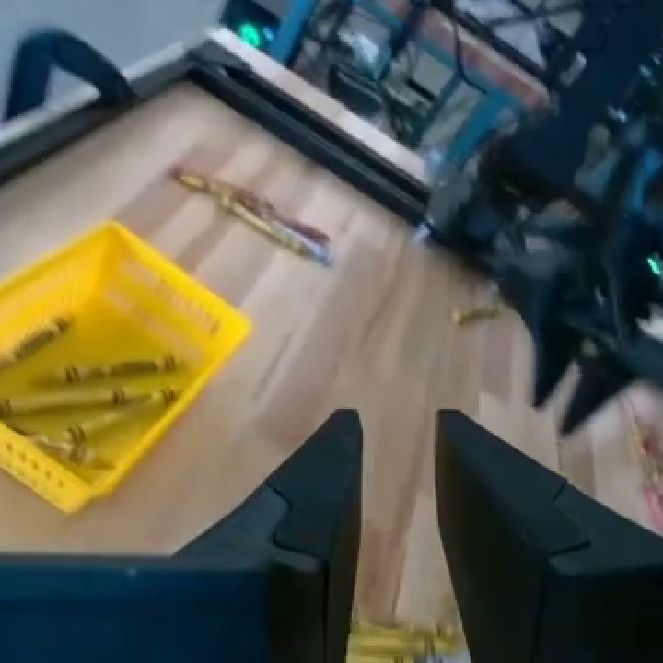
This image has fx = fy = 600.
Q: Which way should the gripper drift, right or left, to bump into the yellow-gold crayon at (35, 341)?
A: left
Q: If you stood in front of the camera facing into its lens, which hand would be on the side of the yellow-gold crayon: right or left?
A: right
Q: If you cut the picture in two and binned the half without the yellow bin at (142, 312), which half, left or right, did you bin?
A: right
